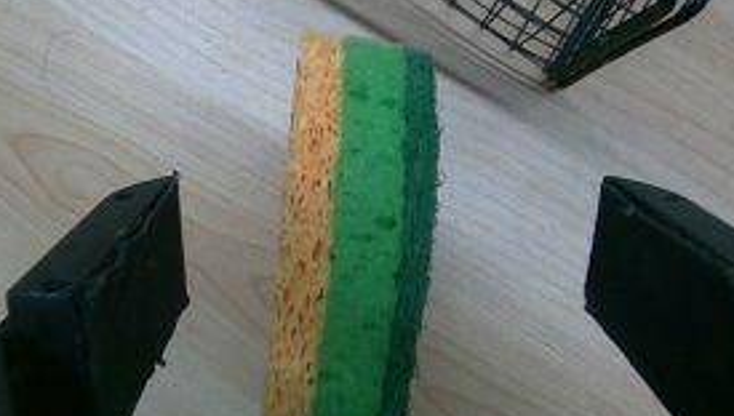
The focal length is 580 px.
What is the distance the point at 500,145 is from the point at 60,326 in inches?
6.54

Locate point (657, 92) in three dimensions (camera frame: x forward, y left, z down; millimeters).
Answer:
(208, -103, -41)

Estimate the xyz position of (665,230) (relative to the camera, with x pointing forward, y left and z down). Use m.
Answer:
(0.083, -0.041, 0.003)

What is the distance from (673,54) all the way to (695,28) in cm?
1.3

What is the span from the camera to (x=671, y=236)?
3.21 inches

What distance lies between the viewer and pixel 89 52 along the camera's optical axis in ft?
0.651

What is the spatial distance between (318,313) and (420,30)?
13.2 centimetres

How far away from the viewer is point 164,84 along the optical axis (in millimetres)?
200

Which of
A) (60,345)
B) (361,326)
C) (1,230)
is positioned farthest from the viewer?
(1,230)

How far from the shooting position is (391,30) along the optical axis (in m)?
0.204

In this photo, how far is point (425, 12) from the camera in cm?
20.5

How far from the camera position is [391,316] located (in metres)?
0.106

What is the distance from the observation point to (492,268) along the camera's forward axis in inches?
8.01

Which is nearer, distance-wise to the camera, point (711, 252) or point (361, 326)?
point (711, 252)

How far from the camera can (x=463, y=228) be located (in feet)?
0.667

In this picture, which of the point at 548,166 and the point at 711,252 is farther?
the point at 548,166

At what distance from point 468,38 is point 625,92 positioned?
59mm
